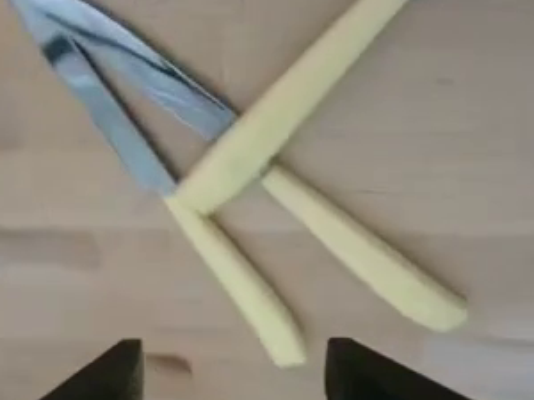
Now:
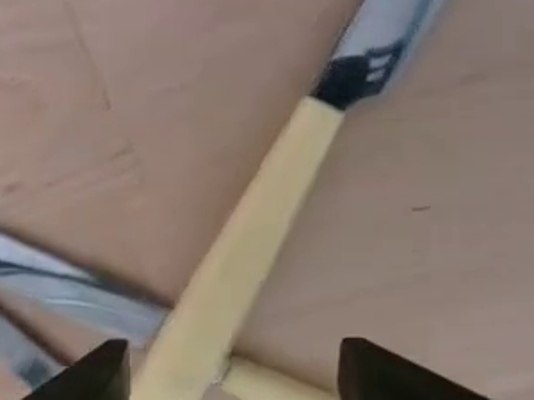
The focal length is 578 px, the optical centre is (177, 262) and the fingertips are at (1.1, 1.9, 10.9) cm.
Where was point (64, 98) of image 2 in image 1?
out of view
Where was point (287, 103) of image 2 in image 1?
out of view
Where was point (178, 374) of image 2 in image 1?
[232, 166]
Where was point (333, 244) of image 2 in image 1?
[374, 94]
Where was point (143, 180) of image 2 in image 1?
[244, 9]
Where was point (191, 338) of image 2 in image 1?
[248, 143]
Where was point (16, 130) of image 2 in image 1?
out of view
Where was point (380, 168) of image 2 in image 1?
[425, 45]
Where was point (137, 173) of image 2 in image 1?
[242, 3]
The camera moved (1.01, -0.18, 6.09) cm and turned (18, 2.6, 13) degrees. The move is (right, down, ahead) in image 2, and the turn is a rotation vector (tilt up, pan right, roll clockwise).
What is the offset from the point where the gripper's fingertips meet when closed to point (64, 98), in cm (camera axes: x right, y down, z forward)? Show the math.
In image 1: out of view, so can't triangulate
Depth: about 14.5 cm
Right of the camera = (x - centre x) * depth / focal length = (64 - 177) * 14.5 / 578 = -2.8 cm
Down from the camera = (y - centre y) * depth / focal length = (98 - 262) * 14.5 / 578 = -4.1 cm
Offset = (right, down, depth) - fingertips = (-2.8, -4.1, 14.5) - (1.1, 1.9, 10.9) = (-3.9, -6.0, 3.6) cm
Is that point where the fingertips would close? no
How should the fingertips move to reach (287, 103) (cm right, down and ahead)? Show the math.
In image 1: out of view, so can't triangulate
Depth: about 14.2 cm
Right of the camera = (x - centre x) * depth / focal length = (287 - 177) * 14.2 / 578 = 2.7 cm
Down from the camera = (y - centre y) * depth / focal length = (103 - 262) * 14.2 / 578 = -3.9 cm
Offset = (right, down, depth) - fingertips = (2.7, -3.9, 14.2) - (1.1, 1.9, 10.9) = (1.6, -5.8, 3.3) cm
Is that point where the fingertips would close? no
